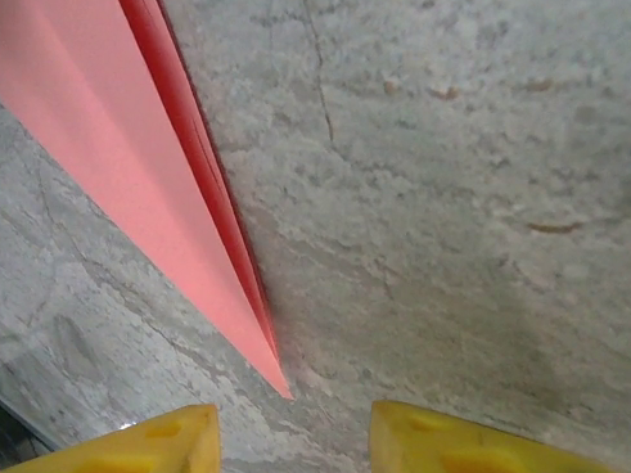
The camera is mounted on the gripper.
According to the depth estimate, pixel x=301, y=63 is 0.074 m from the camera.
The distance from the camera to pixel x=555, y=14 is 0.053 m.
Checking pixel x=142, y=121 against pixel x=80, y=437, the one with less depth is pixel x=142, y=121.
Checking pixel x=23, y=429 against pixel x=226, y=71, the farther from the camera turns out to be pixel x=23, y=429.
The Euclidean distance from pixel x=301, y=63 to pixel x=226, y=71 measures 0.016 m.
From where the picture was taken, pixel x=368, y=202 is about 0.077 m away.
